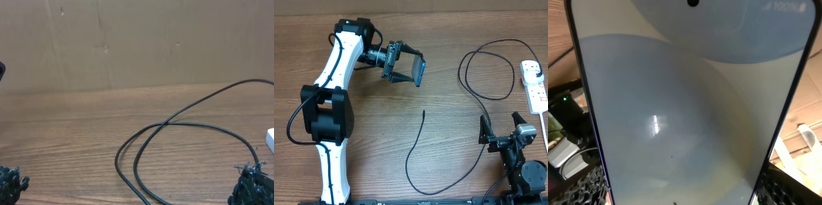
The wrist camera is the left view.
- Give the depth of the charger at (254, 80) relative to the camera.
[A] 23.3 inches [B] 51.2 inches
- A
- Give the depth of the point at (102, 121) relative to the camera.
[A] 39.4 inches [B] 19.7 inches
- B
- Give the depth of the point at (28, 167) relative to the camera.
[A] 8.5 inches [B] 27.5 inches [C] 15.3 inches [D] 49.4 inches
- C
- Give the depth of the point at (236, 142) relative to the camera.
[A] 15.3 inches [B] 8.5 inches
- A
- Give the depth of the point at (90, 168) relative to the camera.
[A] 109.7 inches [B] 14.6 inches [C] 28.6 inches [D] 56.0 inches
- B
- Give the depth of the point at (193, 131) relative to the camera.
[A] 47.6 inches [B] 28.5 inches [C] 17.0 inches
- C
